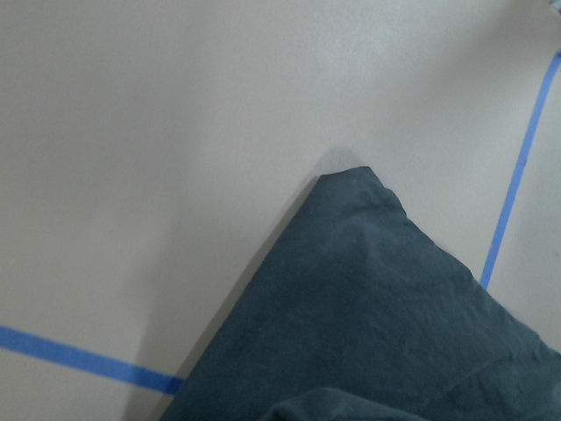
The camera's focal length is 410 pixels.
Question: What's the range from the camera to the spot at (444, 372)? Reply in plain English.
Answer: 27.9 cm or so.

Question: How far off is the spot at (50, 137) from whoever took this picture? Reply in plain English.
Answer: 20.2 cm, roughly.

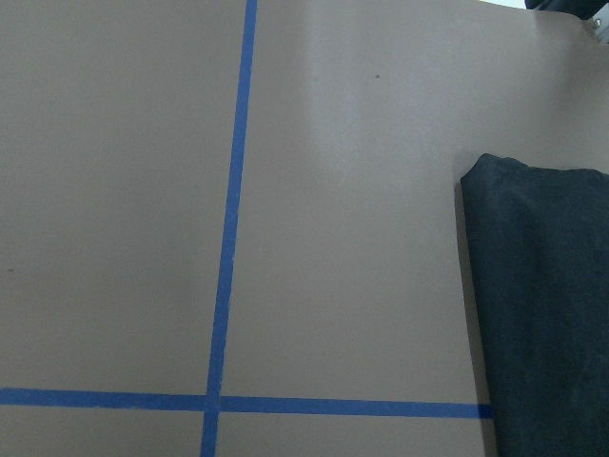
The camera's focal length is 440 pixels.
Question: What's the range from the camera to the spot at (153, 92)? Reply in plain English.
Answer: 36.0 cm or so.

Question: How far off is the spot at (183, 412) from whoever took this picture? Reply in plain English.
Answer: 29.1 cm, roughly.

